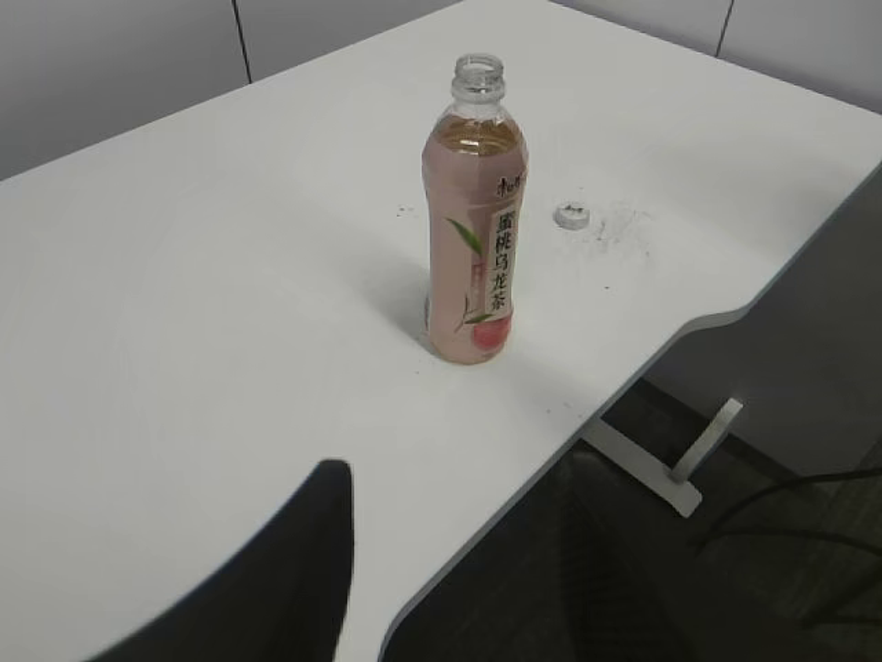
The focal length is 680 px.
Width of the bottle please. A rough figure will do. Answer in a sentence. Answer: It's about 5 cm across.
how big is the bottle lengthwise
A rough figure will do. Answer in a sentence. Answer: It's about 20 cm long.
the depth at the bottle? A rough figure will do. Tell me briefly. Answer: Estimated at 37 cm.
